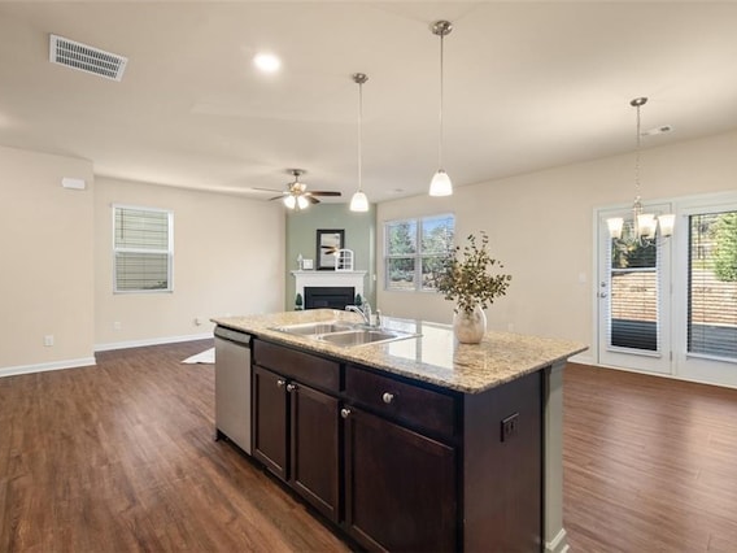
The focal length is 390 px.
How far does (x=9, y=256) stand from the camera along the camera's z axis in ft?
14.8

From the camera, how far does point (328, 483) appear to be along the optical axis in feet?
6.26

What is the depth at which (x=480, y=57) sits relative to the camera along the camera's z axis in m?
2.62

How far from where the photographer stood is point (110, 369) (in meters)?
4.92

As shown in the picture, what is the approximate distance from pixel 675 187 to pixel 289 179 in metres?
4.99

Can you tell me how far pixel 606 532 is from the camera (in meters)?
1.93

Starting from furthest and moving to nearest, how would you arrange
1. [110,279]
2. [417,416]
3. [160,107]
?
1. [110,279]
2. [160,107]
3. [417,416]

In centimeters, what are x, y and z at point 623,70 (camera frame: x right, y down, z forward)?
(183, -147, 282)

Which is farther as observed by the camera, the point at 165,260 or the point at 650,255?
the point at 165,260

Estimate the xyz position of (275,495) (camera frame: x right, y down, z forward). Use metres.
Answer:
(-0.54, 1.26, 2.25)

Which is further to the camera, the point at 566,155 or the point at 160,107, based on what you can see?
the point at 566,155

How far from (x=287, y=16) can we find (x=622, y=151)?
4.31 metres

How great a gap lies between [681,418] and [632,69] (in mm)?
2842

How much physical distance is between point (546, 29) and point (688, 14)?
748 mm

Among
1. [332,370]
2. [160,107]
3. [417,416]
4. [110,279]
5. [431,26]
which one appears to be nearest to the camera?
[417,416]

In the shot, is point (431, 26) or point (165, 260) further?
point (165, 260)

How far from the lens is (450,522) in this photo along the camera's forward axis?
1.39 m

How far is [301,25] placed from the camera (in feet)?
7.49

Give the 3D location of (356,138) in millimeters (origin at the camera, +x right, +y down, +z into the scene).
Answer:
(-135, -1485, 4202)

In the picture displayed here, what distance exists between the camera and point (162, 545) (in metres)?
1.82

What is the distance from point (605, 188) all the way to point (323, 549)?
5136 mm

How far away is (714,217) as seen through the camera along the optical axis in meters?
4.26

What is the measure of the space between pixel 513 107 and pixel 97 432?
4351 millimetres
